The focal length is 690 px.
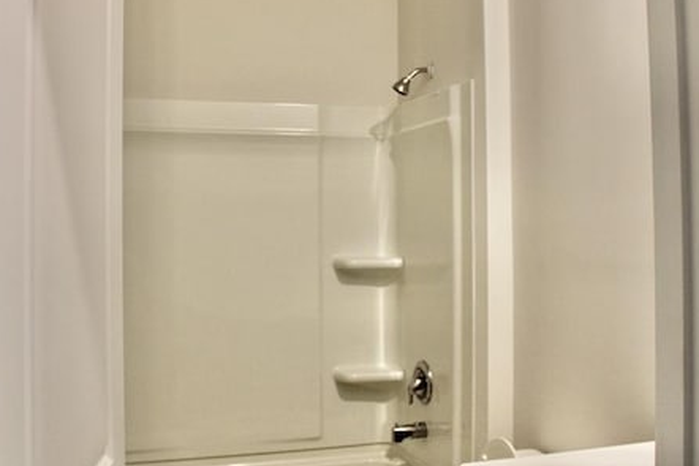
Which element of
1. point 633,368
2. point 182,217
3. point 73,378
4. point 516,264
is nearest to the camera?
point 73,378

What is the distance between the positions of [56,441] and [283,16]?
6.36 feet

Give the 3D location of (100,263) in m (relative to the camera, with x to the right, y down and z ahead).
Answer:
(-0.45, 0.05, 1.27)

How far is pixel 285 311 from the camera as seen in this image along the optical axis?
2547mm

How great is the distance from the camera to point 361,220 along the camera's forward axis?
2.62 meters

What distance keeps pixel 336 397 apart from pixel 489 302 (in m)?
0.91

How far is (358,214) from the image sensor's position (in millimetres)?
2615

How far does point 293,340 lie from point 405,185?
0.70m

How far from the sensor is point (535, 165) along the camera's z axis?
179cm

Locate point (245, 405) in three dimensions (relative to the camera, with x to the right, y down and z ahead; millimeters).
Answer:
(-372, 618, 2519)

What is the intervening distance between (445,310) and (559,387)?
476mm

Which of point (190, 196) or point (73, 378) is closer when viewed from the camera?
point (73, 378)

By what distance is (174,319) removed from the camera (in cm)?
245

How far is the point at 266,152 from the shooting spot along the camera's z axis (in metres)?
2.53

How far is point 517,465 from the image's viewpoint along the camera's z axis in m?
1.17

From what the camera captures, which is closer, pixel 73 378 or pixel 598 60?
pixel 73 378

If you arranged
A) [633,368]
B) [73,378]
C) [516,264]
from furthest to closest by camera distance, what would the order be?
1. [516,264]
2. [633,368]
3. [73,378]

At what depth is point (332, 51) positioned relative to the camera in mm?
2634

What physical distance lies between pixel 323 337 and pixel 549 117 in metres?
1.25

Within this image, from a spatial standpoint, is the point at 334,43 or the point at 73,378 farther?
the point at 334,43

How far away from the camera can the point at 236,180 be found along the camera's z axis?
8.25ft

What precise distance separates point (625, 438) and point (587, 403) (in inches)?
5.6

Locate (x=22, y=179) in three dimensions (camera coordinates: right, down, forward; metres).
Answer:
(-0.40, -0.07, 0.84)
